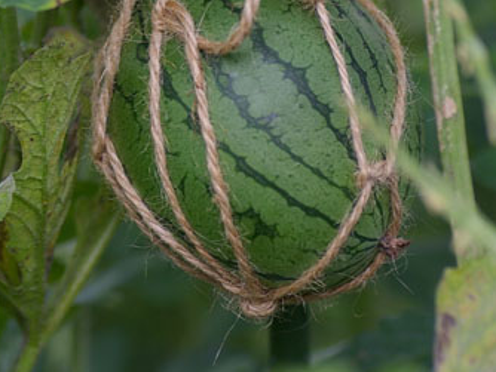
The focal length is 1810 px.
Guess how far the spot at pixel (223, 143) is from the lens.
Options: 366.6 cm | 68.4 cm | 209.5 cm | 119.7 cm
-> 68.4 cm
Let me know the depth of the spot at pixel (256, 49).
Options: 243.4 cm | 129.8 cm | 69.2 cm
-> 69.2 cm
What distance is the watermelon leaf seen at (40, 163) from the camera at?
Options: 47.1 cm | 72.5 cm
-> 72.5 cm
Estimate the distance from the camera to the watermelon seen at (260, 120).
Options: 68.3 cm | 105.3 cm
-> 68.3 cm
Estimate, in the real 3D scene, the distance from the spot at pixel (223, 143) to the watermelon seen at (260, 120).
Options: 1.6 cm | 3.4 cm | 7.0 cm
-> 1.6 cm
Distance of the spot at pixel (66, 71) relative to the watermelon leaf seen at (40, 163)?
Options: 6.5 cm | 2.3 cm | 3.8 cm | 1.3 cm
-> 3.8 cm
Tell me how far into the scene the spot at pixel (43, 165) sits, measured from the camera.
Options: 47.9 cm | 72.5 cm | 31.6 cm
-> 72.5 cm
